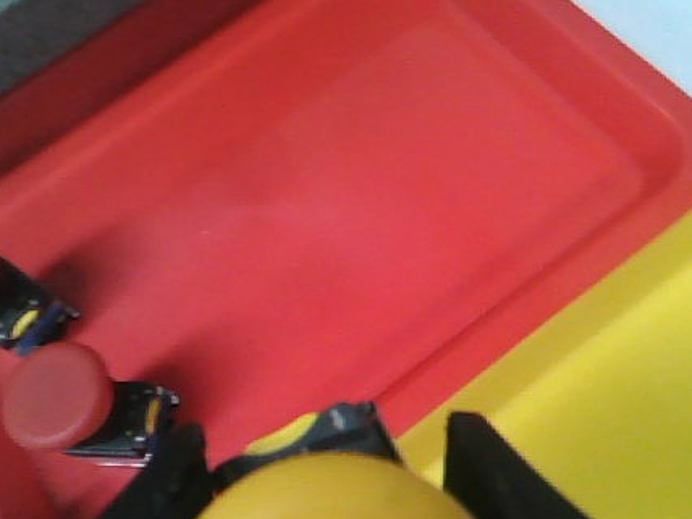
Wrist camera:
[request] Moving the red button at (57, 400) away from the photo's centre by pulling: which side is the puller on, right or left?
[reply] Left.
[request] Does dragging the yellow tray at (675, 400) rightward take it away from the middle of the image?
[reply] Yes.
